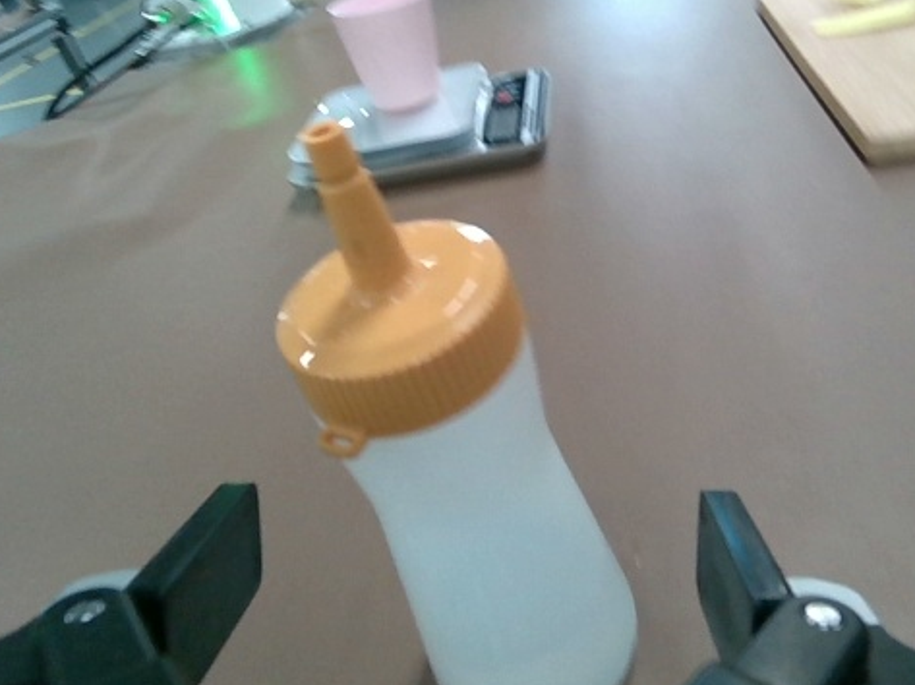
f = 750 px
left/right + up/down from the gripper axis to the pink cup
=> 9.4 centimetres left / 16.5 centimetres up.
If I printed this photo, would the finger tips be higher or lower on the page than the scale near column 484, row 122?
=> Lower.
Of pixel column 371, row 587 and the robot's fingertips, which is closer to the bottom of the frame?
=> Pixel column 371, row 587.
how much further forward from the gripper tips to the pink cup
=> 40.4 centimetres.
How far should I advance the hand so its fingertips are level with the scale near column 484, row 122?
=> 43.0 centimetres.
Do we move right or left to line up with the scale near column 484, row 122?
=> Left.
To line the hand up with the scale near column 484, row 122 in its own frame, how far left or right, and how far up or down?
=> 2.4 centimetres left / 9.5 centimetres up.
